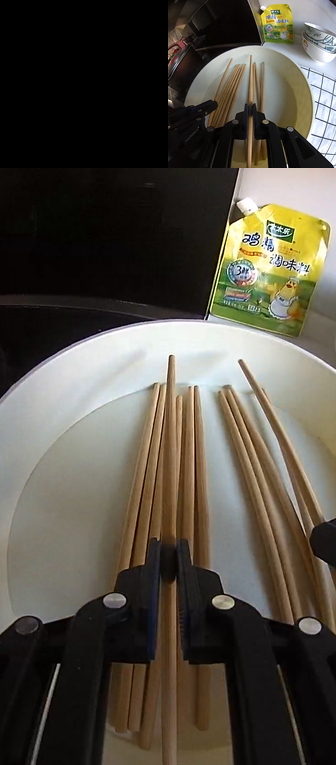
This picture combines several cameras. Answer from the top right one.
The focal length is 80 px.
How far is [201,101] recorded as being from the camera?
0.702 feet

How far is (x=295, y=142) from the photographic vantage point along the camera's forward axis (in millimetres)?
44

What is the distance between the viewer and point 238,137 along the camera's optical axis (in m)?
0.062

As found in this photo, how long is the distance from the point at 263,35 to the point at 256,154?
0.395m

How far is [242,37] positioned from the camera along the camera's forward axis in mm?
313

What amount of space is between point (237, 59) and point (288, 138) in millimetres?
223

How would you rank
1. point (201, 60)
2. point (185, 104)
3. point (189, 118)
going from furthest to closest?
1. point (201, 60)
2. point (185, 104)
3. point (189, 118)

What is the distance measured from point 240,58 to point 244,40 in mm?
168

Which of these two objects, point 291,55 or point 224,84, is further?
point 291,55

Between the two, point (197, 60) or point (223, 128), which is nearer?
point (223, 128)

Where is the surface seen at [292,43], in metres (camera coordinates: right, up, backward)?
(0.170, 0.169, -0.268)

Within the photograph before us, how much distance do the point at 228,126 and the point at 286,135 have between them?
0.186ft

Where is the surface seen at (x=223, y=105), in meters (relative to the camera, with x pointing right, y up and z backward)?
(-0.069, -0.052, -0.181)

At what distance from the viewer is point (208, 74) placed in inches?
8.72

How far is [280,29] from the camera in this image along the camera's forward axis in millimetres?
247

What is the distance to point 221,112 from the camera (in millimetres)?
172

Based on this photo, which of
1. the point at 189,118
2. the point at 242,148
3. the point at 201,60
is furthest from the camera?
the point at 201,60

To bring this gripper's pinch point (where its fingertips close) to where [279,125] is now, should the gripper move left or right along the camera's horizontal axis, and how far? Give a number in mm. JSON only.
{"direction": "right", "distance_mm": 57}

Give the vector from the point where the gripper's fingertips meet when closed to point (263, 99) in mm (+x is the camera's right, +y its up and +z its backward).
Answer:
(28, 10, -38)

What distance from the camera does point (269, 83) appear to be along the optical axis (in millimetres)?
184

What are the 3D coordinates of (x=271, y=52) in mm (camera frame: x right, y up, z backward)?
(44, 70, -165)

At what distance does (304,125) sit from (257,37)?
0.326 m

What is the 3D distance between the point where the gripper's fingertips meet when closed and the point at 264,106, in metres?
0.044

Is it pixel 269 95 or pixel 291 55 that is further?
pixel 291 55

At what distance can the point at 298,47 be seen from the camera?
25.8 cm

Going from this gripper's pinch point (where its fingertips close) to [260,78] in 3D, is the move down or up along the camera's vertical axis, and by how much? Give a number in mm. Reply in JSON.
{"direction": "up", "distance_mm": 58}

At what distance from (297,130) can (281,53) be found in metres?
0.149
